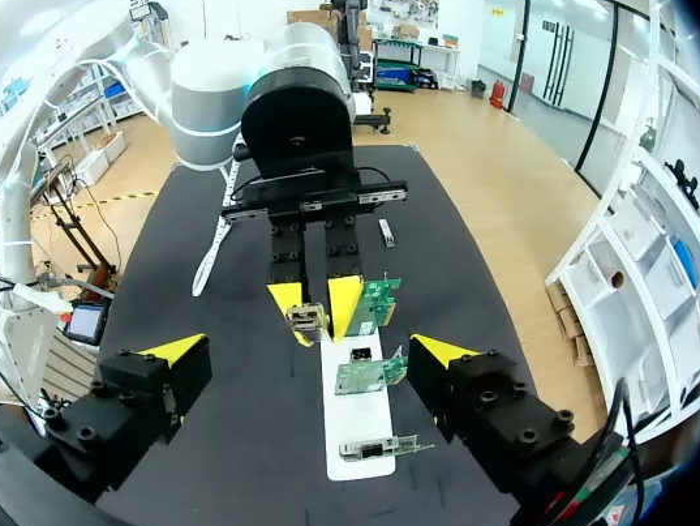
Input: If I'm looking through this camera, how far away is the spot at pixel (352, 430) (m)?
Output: Roughly 0.289 m.
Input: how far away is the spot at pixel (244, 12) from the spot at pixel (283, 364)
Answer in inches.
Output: 166.2 in
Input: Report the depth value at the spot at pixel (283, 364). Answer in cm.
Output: Roughly 33.8 cm.
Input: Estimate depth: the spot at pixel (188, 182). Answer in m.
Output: Roughly 0.574 m.
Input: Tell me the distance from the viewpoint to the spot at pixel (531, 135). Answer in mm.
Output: About 2777 mm from the camera.
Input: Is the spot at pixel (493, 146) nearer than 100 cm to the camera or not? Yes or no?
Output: no
